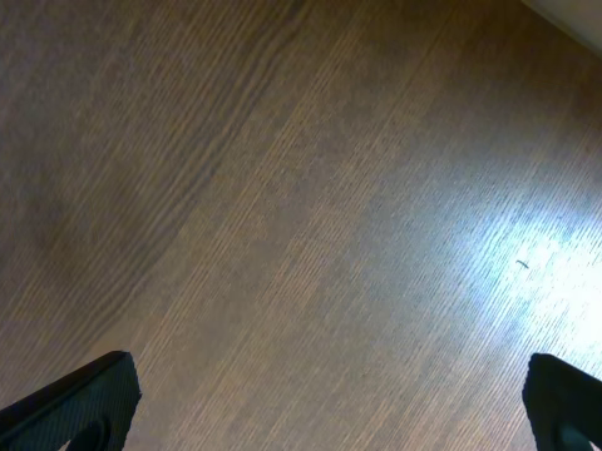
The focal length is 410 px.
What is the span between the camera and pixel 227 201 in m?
0.279

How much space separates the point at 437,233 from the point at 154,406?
0.230 m

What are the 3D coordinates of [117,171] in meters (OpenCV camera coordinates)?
(-0.121, -0.036, 0.277)

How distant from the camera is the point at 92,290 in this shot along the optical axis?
0.921 feet

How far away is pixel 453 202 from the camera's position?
0.926 ft

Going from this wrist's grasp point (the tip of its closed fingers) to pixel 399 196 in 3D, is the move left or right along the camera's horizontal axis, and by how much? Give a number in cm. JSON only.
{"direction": "right", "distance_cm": 6.3}

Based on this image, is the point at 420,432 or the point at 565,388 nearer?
the point at 565,388

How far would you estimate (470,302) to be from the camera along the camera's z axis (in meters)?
0.286

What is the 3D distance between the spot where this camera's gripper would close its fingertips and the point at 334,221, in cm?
19.1

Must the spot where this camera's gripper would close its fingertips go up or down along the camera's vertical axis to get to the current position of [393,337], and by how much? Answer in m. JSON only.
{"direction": "down", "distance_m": 0.046}

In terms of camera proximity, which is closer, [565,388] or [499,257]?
[565,388]

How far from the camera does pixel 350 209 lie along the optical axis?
281 millimetres

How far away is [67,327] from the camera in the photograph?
0.924 ft

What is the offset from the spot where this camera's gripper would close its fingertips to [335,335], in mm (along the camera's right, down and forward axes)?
(19, 43, 191)

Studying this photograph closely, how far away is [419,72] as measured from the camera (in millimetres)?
277

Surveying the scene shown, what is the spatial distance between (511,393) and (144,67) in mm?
346

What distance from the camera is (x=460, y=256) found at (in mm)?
284

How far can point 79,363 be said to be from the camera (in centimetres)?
28.3

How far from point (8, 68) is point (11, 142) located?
4.7 cm

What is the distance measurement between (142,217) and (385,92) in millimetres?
186

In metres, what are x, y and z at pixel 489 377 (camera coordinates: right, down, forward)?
(0.139, 0.112, 0.290)

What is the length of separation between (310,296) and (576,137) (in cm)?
22.4

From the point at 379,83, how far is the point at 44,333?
28.3cm

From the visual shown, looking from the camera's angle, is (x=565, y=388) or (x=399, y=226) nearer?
(x=565, y=388)

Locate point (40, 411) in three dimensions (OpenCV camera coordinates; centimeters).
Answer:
(-4.2, 3.0, 6.9)
